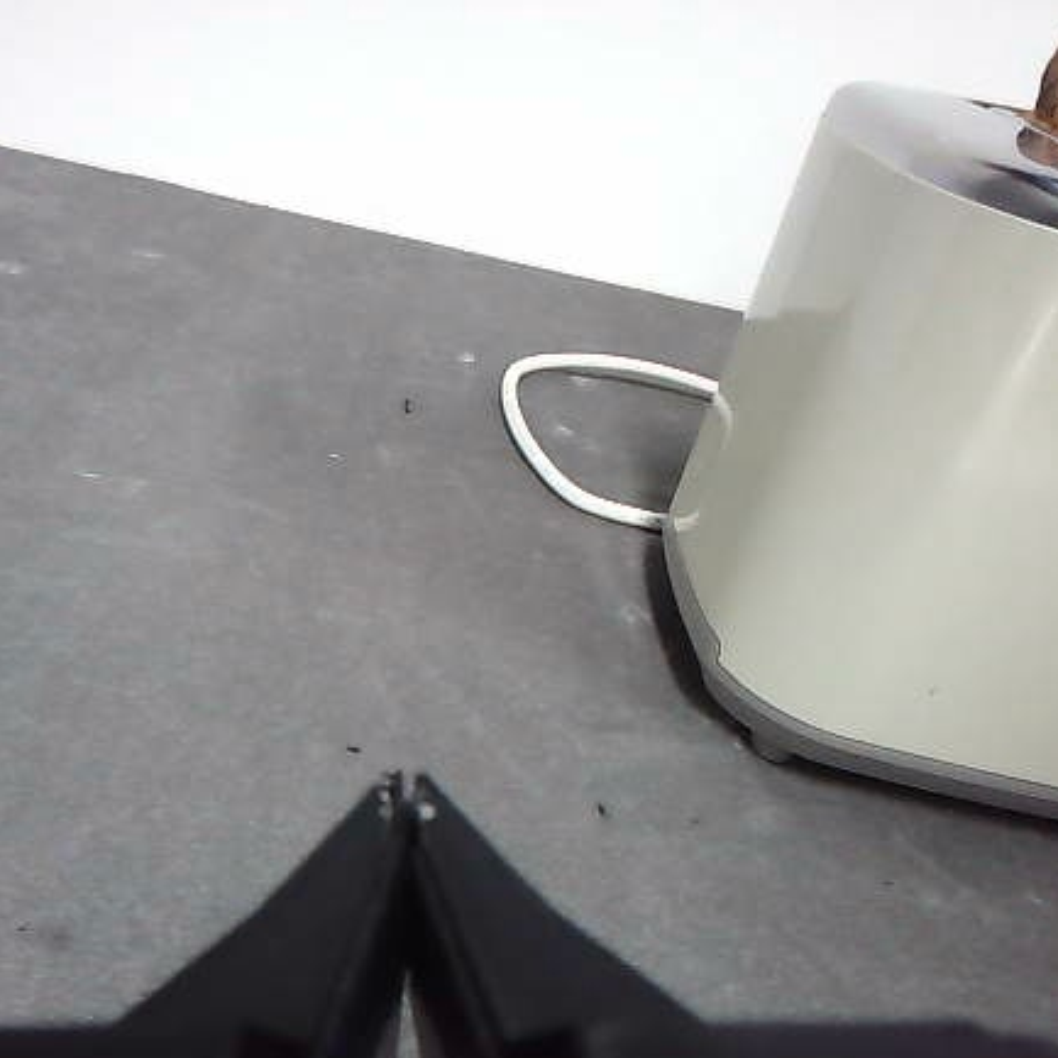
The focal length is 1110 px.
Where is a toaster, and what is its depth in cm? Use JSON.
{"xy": [949, 489], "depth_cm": 28.4}
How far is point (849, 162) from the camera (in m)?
0.311
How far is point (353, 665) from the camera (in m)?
0.347
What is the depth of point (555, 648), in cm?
37.7
